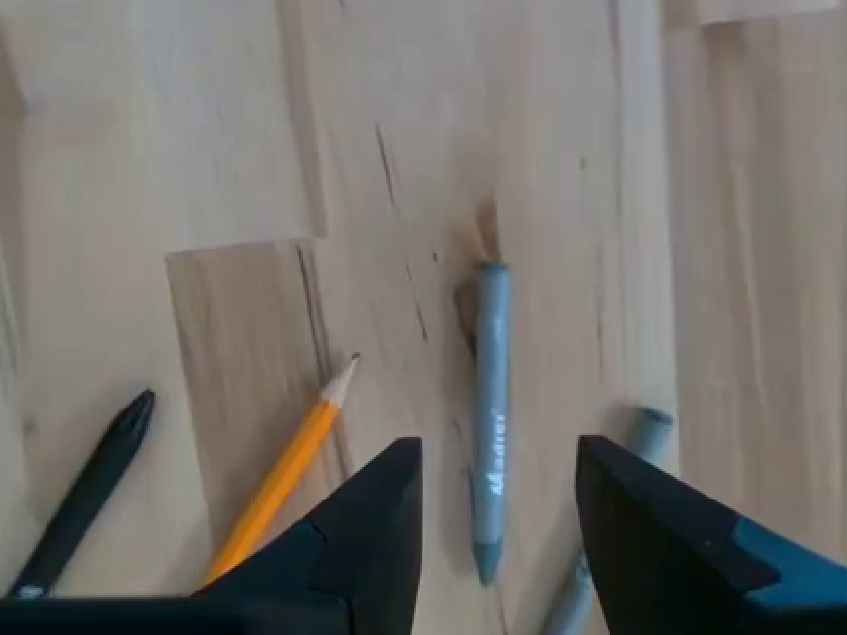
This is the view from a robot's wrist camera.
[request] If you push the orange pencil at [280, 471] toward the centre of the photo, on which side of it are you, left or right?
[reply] Left.
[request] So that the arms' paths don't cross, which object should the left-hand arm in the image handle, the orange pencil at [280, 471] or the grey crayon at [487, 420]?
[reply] The orange pencil.
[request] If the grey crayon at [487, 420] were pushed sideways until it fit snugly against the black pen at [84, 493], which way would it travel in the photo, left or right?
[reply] Left.
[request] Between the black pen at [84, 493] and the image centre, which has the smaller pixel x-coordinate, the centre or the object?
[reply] The object.
